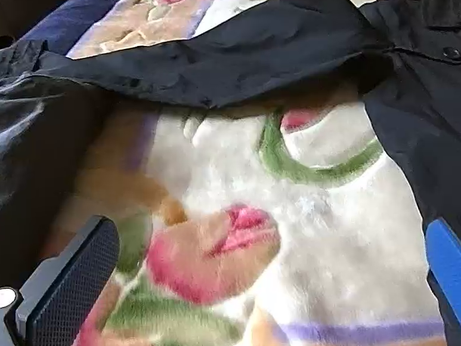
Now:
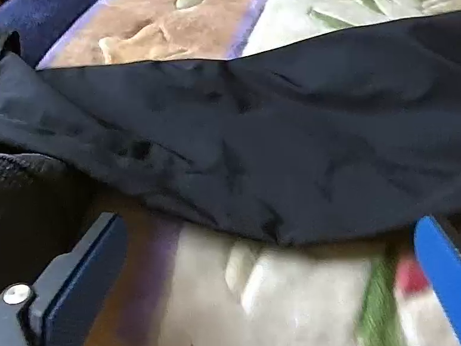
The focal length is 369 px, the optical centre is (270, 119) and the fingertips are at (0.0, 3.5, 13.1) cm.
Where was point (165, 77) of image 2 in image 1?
[145, 53]
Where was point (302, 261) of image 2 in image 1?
[225, 119]
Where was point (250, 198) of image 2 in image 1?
[195, 94]
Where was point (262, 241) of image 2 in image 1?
[202, 110]
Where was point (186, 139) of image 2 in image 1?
[159, 76]
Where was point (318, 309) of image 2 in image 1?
[234, 139]
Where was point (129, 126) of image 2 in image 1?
[126, 75]
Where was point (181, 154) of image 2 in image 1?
[157, 82]
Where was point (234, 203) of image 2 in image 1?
[186, 96]
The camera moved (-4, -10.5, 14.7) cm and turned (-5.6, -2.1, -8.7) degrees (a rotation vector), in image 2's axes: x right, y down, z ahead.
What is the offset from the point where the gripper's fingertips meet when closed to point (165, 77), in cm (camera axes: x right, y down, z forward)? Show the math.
In image 1: (145, 53)
Lens distortion: too large to triangulate
Depth by eye ≈ 24.9 cm
Right of the camera ≈ -7.3 cm
Down from the camera ≈ -2.9 cm
Offset = (right, down, depth) − fingertips = (-7.3, -2.9, 24.9) − (0.0, 3.5, 13.1) = (-7.3, -6.4, 11.8) cm
Would the fingertips close on that exact spot? no
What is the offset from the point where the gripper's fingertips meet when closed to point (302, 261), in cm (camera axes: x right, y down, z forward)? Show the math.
In image 1: (225, 119)
Lens distortion: small
Without the rotation = (225, 119) rotated by (5.6, 2.1, 8.7) degrees = (242, 77)
Disparity in y = 77 − 261 = -184 px
Pixels from centre = 77 − 119 = -42 px
Depth = (focal length × move down − pixels from centre × move ahead) / disparity = (369 × (-10.5) − (-42) × 14.7) / (-184) = (-3874.5 − (-617.4)) / (-184) = -3257.1 / (-184) = 17.7 cm
Right of the camera ≈ 1.6 cm
Down from the camera ≈ 7.2 cm
Offset = (right, down, depth) − fingertips = (1.6, 7.2, 17.7) − (0.0, 3.5, 13.1) = (1.6, 3.7, 4.6) cm
Would the fingertips close on that exact spot? no
